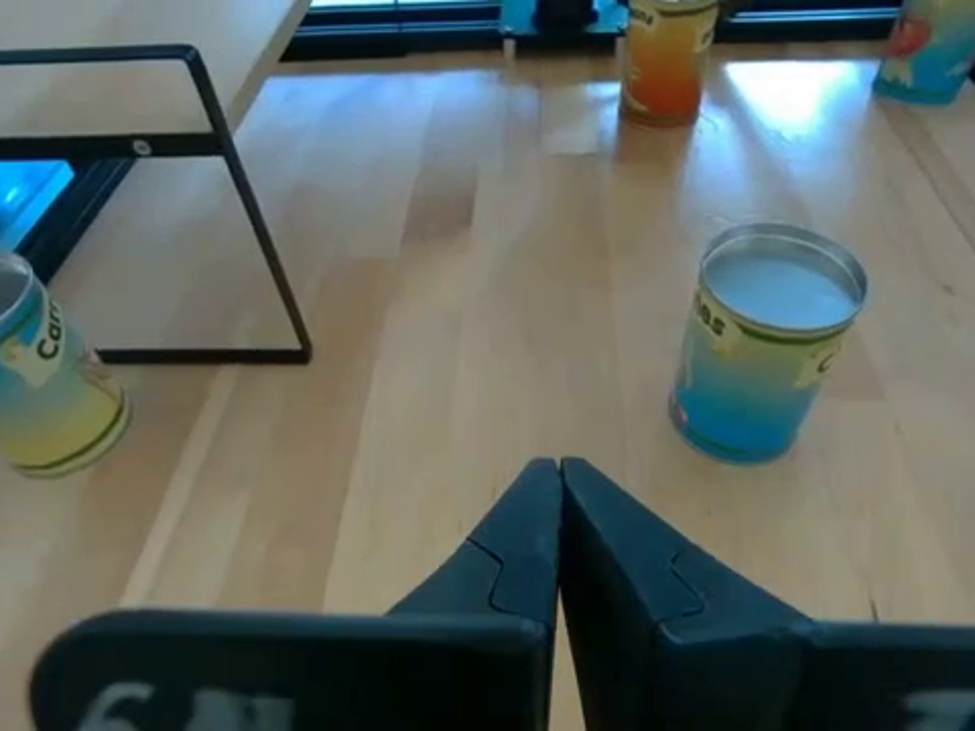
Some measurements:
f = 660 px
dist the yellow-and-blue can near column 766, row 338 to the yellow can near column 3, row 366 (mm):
329
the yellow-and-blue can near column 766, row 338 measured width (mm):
62
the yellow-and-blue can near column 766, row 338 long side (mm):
112
